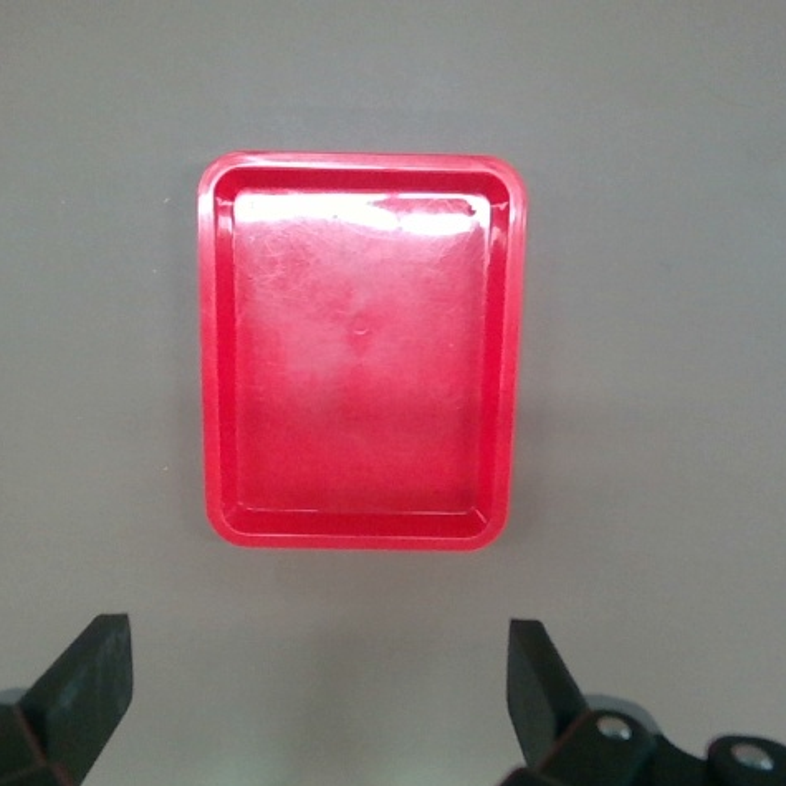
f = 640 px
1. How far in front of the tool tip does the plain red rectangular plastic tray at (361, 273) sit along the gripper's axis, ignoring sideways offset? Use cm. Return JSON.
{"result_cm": 40.3}
